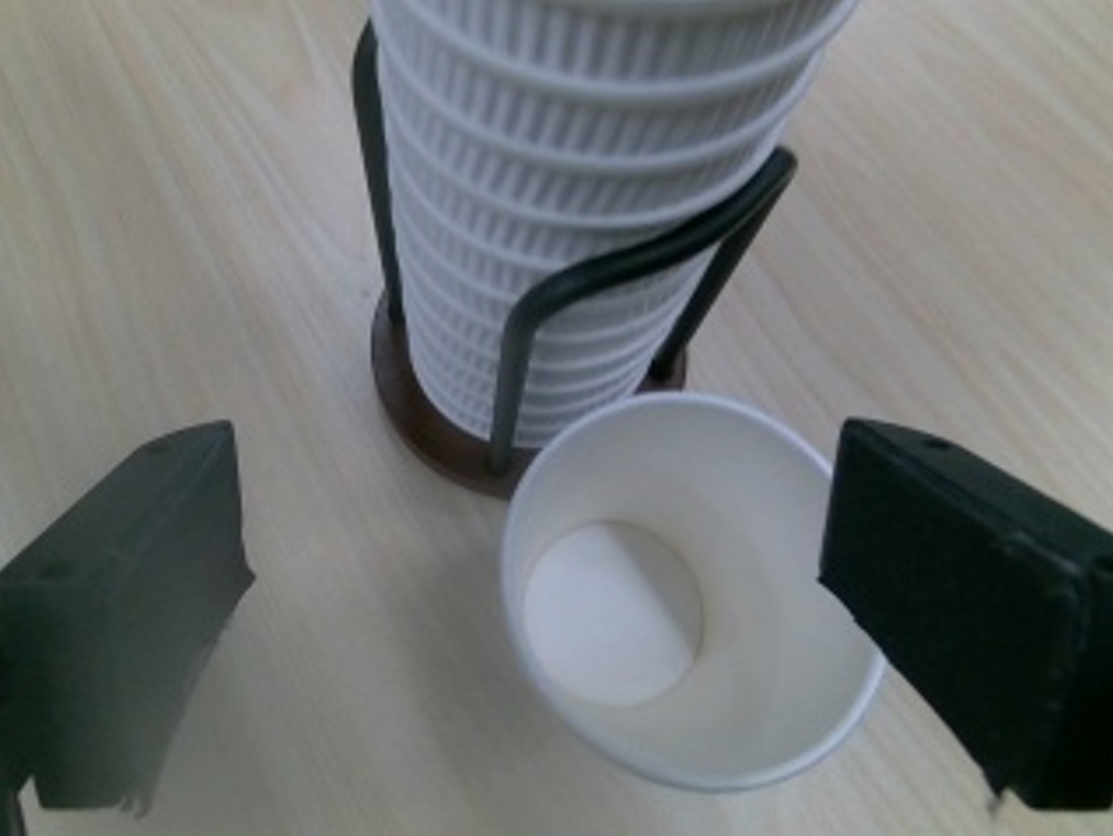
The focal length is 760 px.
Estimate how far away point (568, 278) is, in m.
0.137
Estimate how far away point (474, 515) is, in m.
0.252
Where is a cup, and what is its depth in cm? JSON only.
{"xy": [705, 666], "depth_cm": 23.3}
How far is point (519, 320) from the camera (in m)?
0.144
